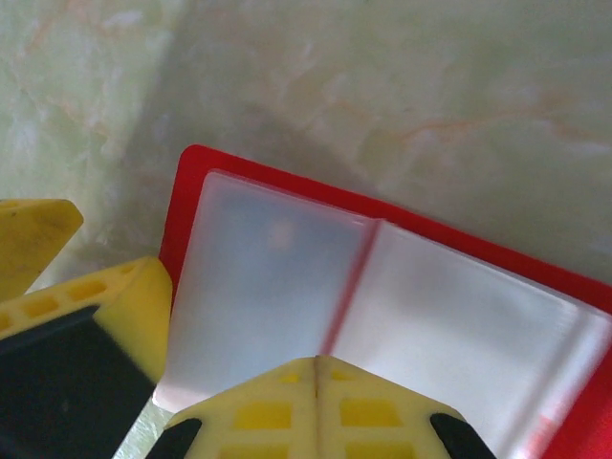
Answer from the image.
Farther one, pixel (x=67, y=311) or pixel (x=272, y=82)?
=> pixel (x=272, y=82)
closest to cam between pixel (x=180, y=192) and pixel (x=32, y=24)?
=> pixel (x=180, y=192)
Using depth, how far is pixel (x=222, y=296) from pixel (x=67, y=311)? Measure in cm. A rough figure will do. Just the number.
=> 6
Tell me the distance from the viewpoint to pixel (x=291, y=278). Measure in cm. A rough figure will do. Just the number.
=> 14
